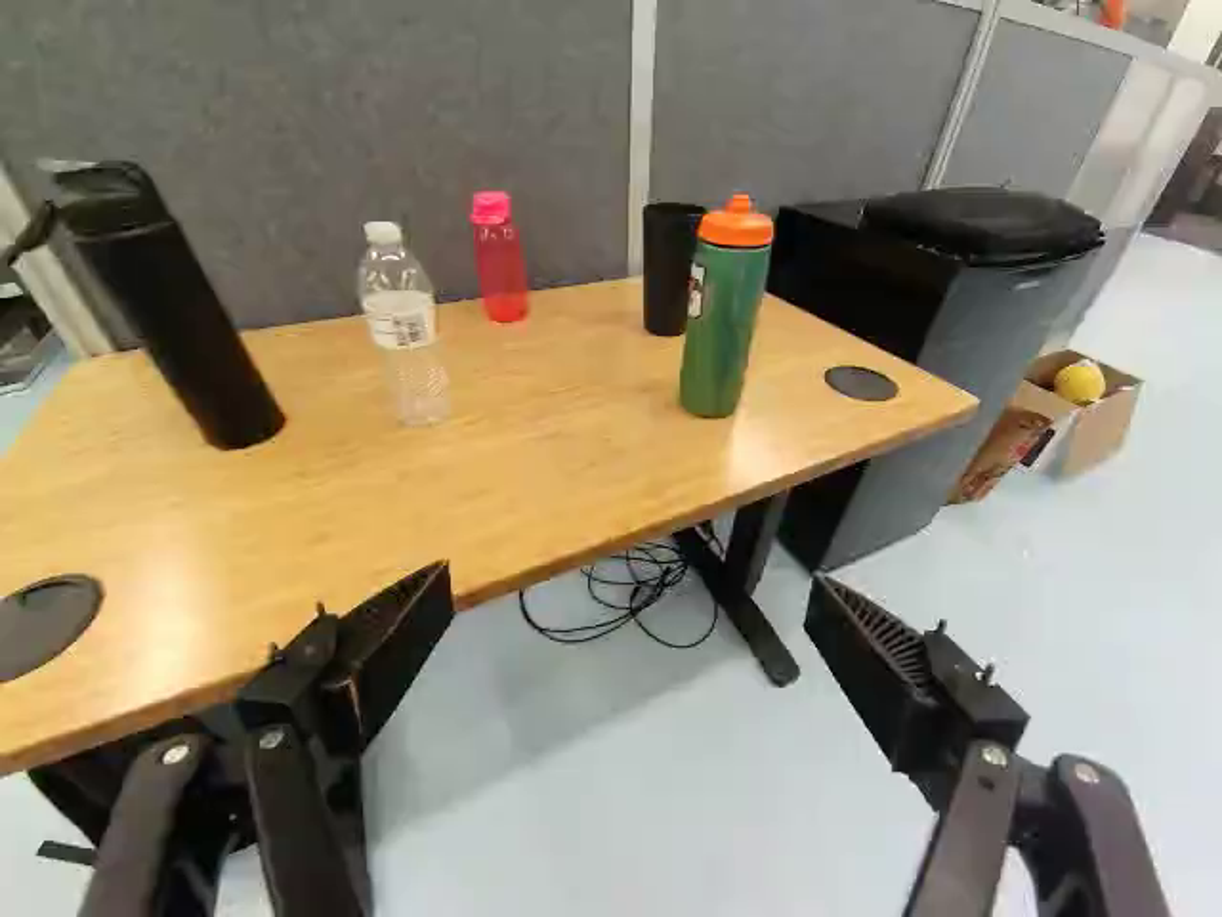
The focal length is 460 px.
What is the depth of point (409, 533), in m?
0.393
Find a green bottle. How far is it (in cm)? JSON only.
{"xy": [720, 323], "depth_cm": 46.3}
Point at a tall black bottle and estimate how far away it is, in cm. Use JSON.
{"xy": [184, 316], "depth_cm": 37.8}
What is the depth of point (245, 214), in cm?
63.6
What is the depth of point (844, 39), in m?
0.833
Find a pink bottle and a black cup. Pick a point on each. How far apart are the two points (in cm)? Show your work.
Pink bottle: pixel (501, 264), depth ≈ 67.2 cm
Black cup: pixel (671, 268), depth ≈ 63.4 cm
Offset in the image plane ≈ 24.9 cm
Depth offset = 67.2 - 63.4 = 3.8 cm
Distance = √(offset in the image plane² + depth offset²) = √(24.9² + 3.8²) = 25.2 cm
